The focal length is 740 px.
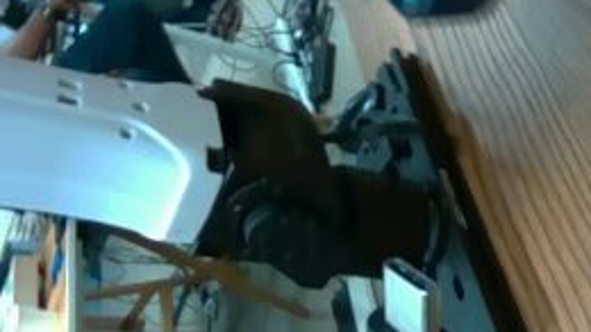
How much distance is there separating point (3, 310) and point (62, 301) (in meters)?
0.328

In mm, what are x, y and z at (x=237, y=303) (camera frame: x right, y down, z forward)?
(-208, 519, 2813)

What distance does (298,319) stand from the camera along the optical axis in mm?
2364

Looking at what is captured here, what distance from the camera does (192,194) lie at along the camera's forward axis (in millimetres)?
348

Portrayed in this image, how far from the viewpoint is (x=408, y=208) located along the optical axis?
0.405 metres

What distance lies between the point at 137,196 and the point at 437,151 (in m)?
0.195

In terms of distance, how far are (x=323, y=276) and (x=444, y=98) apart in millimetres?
172

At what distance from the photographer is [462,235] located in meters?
0.407

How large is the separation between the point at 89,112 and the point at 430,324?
27.3cm

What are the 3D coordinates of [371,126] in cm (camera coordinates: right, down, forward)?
(5.3, -2.6, 50.2)

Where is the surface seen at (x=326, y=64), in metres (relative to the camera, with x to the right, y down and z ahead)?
(0.119, -0.353, 2.668)

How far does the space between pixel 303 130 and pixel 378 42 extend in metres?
0.237

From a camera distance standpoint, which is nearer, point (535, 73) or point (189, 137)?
point (189, 137)

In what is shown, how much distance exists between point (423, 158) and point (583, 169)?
0.116 metres

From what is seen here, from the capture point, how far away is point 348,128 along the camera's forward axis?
532 millimetres

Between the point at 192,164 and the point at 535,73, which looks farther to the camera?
the point at 535,73

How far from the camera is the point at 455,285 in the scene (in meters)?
0.403

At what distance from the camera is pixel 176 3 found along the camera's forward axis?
13.257ft

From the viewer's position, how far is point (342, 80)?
2533 millimetres

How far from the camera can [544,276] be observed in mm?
373
